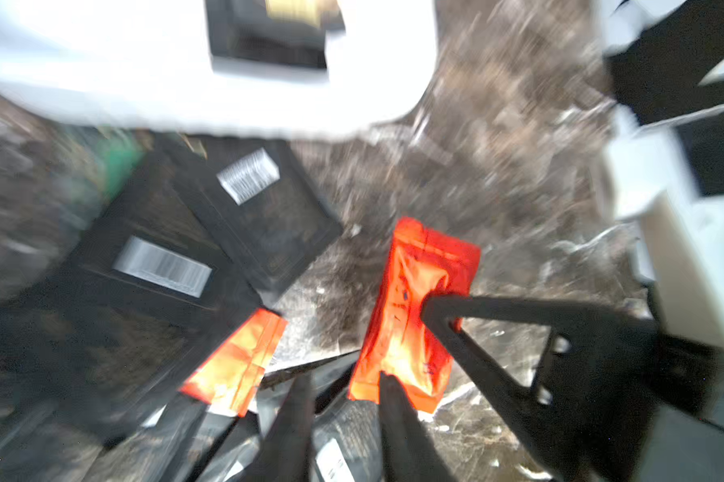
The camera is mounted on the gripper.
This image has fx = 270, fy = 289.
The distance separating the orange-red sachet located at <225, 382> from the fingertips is 9.7 cm.
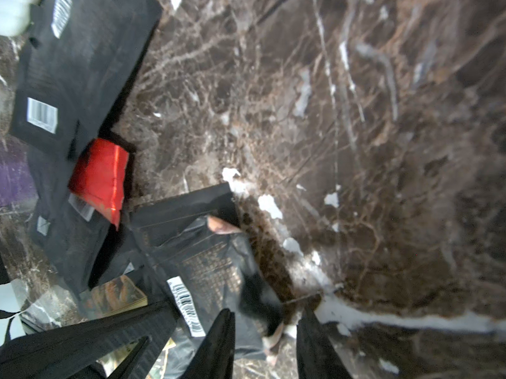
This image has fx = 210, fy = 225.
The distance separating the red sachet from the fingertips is 13.6 cm.
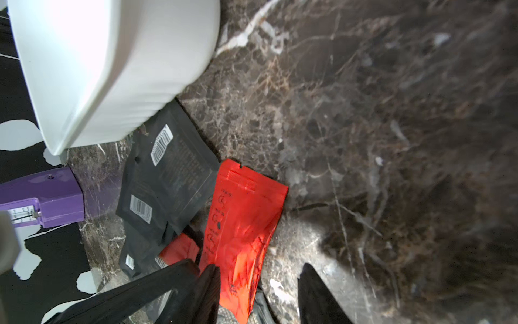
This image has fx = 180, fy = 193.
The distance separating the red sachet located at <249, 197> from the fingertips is 3.9 cm.
